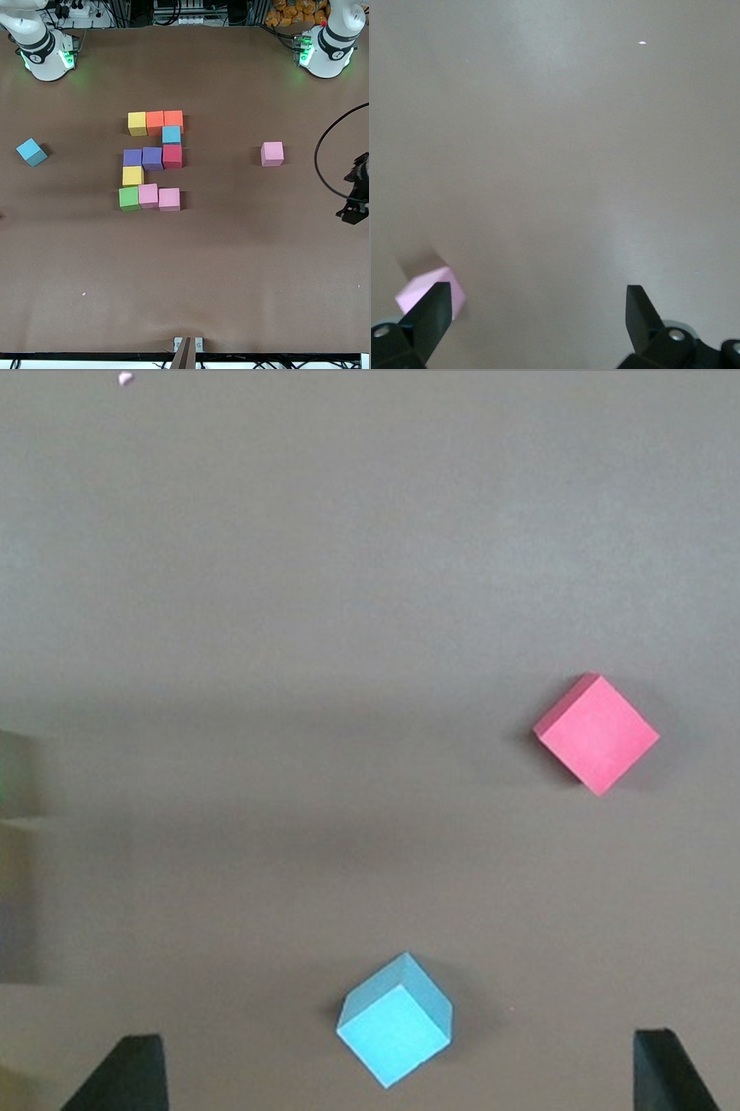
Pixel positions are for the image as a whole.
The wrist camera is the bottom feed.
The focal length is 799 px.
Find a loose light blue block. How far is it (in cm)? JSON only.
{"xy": [393, 1013], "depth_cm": 57.0}
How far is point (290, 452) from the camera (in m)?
0.57
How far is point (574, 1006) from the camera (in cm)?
63.2
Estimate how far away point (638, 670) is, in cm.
59.4
